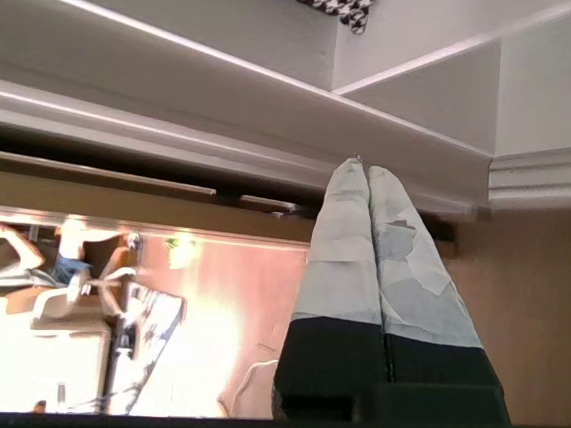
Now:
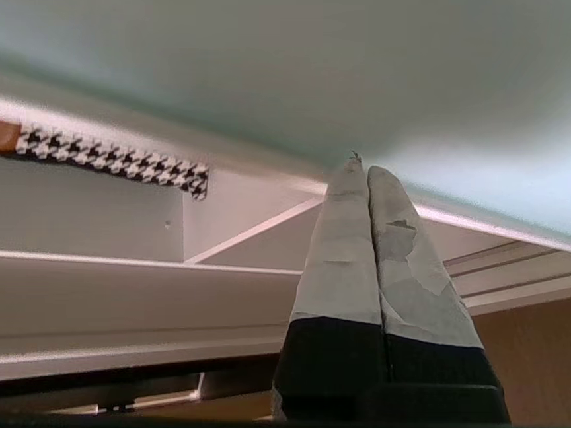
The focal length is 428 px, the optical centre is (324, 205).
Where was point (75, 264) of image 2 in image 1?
[247, 71]
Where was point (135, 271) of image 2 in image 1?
[290, 91]
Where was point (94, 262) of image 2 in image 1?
[261, 74]
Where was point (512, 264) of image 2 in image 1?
out of view
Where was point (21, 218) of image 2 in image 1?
[215, 19]
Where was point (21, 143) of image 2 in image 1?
out of view
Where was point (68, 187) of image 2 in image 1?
[250, 0]
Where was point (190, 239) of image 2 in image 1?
[340, 69]
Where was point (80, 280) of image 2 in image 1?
[250, 86]
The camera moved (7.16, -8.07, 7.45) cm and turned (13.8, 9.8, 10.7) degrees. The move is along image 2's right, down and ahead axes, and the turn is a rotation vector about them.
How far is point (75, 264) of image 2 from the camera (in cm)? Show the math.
In image 1: (247, 71)
Lens distortion: small
Corrected for the turn = (247, 71) rotated by (-13.8, -9.8, -10.7) degrees = (159, 197)
Parallax in x = 159 - 75 = 84 px
Pixels from centre = 159 - 324 = -165 px
Depth = (focal length * move right - pixels from centre * move ahead) / parallax = (428 * 7.16 - (-165) * 7.45) / 84 = (3064.48 - (-1229.25)) / 84 = 4293.73 / 84 = 51.1 cm
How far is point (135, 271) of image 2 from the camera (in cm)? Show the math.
In image 1: (290, 91)
Lens distortion: small
Corrected for the turn = (290, 91) rotated by (-13.8, -9.8, -10.7) degrees = (206, 210)
Parallax in x = 206 - 135 = 71 px
Pixels from centre = 206 - 324 = -118 px
Depth = (focal length * move right - pixels from centre * move ahead) / parallax = (428 * 7.16 - (-118) * 7.45) / 71 = (3064.48 - (-879.1)) / 71 = 3943.58 / 71 = 55.5 cm
